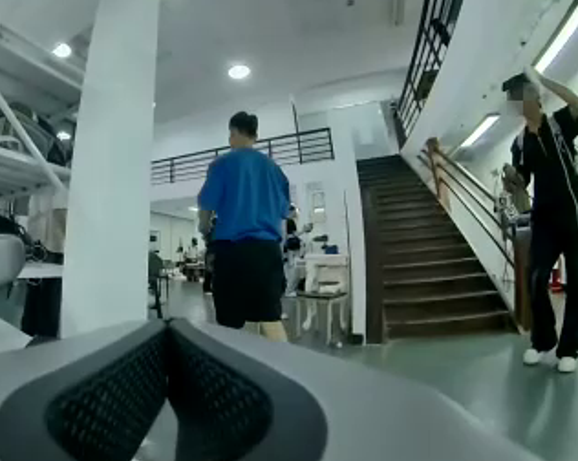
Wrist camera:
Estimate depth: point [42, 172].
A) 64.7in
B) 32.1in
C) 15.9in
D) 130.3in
B
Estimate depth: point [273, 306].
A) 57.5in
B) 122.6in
A
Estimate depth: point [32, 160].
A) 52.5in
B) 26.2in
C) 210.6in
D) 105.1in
B
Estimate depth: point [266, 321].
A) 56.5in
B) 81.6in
A
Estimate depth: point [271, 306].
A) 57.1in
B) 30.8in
A
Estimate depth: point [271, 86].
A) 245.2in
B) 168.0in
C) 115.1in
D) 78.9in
A
